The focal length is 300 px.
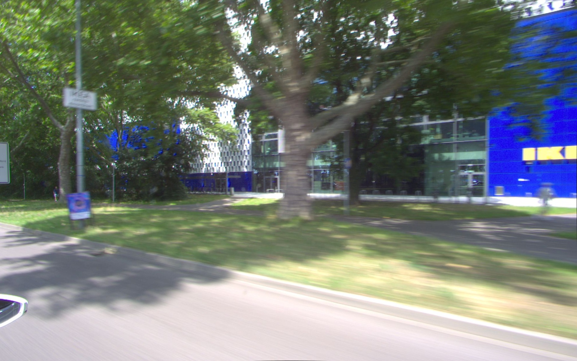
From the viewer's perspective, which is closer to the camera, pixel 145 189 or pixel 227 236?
pixel 227 236

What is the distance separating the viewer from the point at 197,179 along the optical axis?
5042cm

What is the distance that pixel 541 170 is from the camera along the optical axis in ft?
83.1

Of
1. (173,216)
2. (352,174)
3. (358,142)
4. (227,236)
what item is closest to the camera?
(227,236)

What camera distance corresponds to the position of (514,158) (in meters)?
26.4

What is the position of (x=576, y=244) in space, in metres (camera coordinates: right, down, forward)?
(7.69, 1.50, 7.88)

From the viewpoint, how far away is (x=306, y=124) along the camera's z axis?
10.4m

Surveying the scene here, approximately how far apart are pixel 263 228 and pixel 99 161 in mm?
52627

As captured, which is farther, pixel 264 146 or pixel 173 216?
pixel 264 146

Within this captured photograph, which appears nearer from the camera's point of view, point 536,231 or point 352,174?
point 536,231

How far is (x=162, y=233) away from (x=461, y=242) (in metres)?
8.35

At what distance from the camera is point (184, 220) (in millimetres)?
11209

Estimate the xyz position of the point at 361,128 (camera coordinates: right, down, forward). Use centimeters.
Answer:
(674, -506, 2718)

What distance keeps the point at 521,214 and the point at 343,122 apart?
12.3 m

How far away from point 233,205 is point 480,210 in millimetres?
16635

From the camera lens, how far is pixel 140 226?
9.53 metres

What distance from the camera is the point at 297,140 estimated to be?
33.5 ft

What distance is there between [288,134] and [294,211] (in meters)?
2.58

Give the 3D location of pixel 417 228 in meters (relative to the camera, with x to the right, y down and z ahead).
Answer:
(4.89, 1.53, 11.21)

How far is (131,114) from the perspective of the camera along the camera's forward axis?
17.1 m

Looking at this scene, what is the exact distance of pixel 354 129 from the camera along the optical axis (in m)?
24.8

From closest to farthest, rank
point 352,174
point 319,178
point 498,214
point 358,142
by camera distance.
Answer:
point 498,214
point 352,174
point 358,142
point 319,178

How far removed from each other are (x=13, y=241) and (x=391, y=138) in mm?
20896
